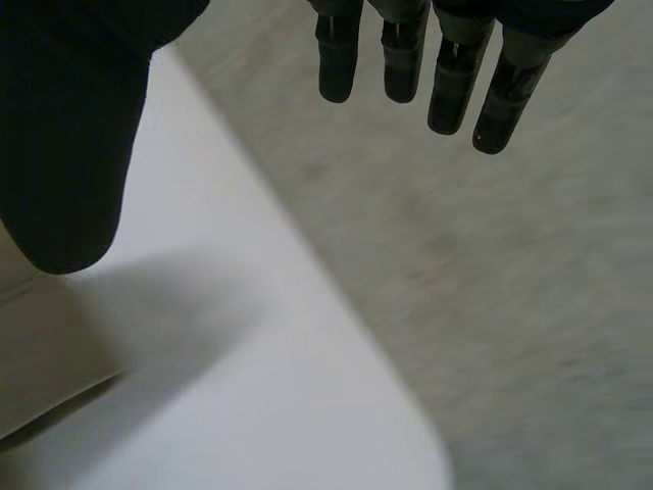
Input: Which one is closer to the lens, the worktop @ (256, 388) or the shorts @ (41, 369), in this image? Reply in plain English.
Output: Closer: the shorts
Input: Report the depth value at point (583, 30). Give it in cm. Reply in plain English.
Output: 47 cm from the camera.
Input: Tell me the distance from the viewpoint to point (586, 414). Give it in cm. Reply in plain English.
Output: Looks like 54 cm.
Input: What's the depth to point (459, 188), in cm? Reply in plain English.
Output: It's roughly 53 cm from the lens.
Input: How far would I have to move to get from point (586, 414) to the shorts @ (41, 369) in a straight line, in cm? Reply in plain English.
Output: Straight line: 62 cm.
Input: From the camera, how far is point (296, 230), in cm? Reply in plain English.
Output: It's about 58 cm away.
